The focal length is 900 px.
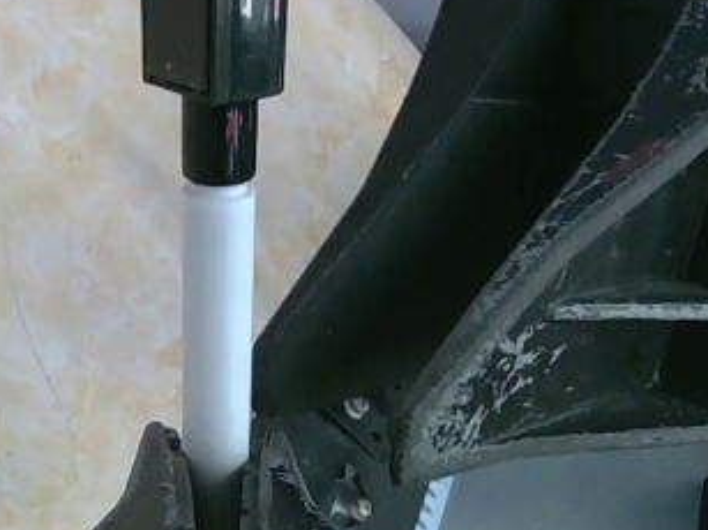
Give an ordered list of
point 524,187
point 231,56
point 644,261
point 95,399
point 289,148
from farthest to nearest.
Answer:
point 289,148, point 95,399, point 524,187, point 644,261, point 231,56

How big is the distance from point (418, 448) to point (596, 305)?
0.133 feet

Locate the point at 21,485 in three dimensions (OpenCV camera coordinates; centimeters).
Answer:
(-12.8, 8.5, 32.9)

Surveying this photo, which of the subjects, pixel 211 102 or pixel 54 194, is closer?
pixel 211 102

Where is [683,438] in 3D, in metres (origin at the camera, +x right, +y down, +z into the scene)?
(0.058, 0.031, 0.167)

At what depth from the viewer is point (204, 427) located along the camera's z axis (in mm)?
117

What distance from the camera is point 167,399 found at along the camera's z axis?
1.306ft

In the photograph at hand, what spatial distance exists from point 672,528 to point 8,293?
0.509 m

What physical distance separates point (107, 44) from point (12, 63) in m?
0.064

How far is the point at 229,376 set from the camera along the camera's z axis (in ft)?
0.375

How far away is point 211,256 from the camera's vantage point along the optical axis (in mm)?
107

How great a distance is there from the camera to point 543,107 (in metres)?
0.183

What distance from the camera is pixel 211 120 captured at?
100 mm

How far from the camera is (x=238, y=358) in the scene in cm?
11.4

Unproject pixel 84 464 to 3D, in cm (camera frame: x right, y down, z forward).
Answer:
(-11.0, 8.1, 35.3)

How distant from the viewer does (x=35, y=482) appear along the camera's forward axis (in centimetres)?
33.4

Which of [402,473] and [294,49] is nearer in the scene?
[402,473]

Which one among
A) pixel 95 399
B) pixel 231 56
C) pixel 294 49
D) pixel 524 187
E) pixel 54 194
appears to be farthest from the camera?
pixel 294 49

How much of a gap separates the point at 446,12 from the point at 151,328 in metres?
0.265

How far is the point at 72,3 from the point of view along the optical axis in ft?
1.524

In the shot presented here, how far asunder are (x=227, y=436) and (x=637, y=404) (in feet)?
0.276

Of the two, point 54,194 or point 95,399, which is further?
point 54,194

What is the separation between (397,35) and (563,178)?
531 millimetres
